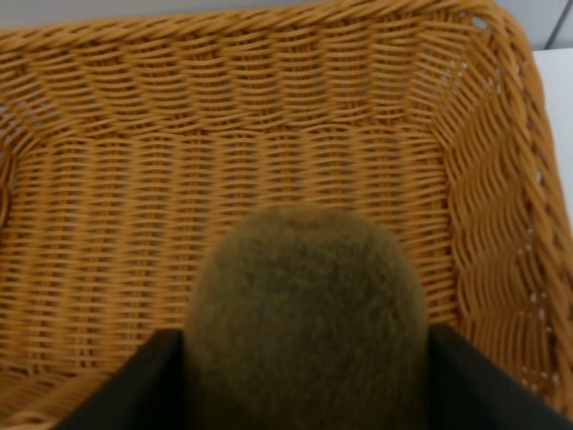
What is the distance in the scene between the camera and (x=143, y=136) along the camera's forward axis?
30.6 cm

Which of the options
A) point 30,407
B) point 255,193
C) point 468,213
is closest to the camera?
point 30,407

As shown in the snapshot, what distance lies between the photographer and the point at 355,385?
98mm

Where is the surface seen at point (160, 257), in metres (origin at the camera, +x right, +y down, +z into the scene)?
(-0.065, 0.021, 0.277)

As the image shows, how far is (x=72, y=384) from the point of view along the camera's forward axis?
24.1cm

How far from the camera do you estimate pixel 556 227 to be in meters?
0.206

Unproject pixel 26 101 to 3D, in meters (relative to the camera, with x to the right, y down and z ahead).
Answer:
(-0.141, -0.062, 0.295)

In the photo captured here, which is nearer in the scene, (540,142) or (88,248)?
(540,142)

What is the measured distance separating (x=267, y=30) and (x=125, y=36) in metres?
0.069

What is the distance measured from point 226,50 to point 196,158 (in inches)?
2.37

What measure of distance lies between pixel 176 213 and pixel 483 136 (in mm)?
156

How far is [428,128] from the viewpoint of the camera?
0.958 feet

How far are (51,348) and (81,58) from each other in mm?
144

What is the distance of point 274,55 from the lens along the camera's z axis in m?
0.272

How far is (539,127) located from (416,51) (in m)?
0.073

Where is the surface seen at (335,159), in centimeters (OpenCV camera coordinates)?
(2.4, -3.0, 28.8)

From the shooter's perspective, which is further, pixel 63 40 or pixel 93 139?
pixel 93 139

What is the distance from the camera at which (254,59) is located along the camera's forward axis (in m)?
0.273

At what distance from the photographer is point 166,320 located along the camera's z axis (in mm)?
263

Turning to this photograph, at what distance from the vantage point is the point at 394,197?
0.279 m

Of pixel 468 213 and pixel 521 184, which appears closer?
pixel 521 184

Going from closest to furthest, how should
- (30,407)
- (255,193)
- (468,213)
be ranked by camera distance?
(30,407), (468,213), (255,193)
